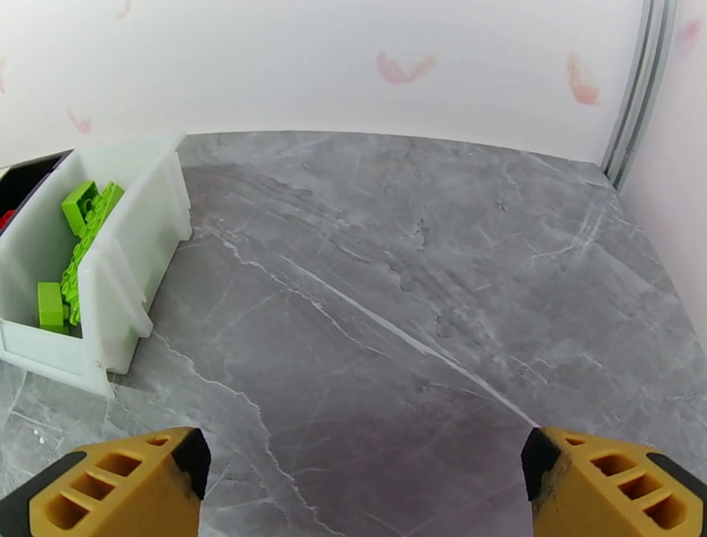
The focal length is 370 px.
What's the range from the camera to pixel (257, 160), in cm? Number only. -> 35.2
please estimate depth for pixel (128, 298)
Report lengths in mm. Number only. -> 175
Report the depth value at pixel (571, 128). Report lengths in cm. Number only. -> 39.2
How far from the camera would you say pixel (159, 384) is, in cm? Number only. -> 18.2
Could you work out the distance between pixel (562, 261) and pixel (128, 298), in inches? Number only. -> 11.9
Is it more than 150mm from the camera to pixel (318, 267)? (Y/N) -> Y.
